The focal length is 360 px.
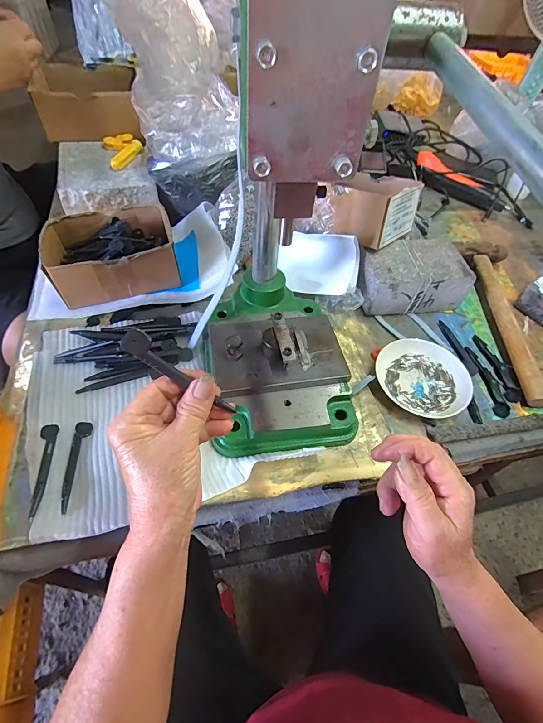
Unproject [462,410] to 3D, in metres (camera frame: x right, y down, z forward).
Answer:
(0.231, 0.060, 0.430)

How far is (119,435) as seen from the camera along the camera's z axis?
0.793 ft

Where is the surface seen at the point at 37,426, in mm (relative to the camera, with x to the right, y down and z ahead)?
(-250, 71, 388)

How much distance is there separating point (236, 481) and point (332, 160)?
28.7 centimetres

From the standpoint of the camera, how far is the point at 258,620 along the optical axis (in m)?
0.716

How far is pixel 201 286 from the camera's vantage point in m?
0.524

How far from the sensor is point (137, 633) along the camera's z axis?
0.711ft

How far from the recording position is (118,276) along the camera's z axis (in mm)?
478

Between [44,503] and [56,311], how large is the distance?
0.862 feet

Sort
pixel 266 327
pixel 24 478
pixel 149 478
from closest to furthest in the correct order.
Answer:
pixel 149 478 → pixel 24 478 → pixel 266 327

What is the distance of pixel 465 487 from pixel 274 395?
201 millimetres

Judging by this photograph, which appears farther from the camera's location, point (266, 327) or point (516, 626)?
point (266, 327)

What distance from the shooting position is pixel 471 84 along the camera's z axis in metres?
0.211

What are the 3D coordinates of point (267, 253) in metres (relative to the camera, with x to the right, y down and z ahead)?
(-0.004, -0.132, 0.452)

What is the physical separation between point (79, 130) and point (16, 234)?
0.785 feet

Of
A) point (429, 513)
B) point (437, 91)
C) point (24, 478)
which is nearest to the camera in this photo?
point (429, 513)

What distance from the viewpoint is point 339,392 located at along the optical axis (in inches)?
15.91

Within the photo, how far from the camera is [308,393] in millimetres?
400

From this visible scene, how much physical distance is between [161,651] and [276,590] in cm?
60.9

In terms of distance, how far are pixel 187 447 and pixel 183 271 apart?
37.5 centimetres

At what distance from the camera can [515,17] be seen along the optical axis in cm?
117.9

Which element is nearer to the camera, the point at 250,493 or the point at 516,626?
the point at 516,626

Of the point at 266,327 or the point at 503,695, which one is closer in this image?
the point at 503,695
